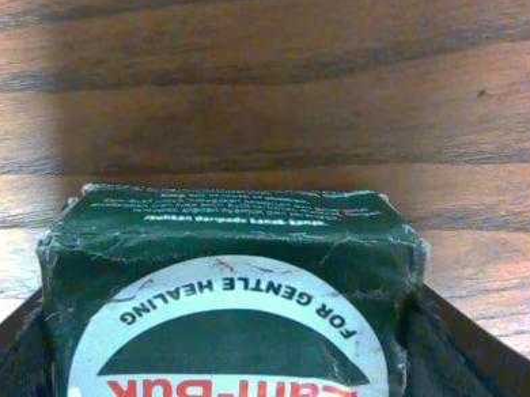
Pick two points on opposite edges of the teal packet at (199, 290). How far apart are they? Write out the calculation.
Actual size ≈ 6.1 cm
Edges: (44, 290), (420, 290)
Size in pixels = 420 - 44 = 376 px
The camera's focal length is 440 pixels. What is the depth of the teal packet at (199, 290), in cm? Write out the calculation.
Distance from the camera = focal length × actual size / size in pixels = 440 × 6.1 / 376 = 7.1 cm
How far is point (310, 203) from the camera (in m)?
0.085
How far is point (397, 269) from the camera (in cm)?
7.0
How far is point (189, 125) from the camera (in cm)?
9.2
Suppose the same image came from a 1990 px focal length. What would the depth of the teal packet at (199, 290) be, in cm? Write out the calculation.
Distance from the camera = focal length × actual size / size in pixels = 1990 × 6.1 / 376 = 32.3 cm
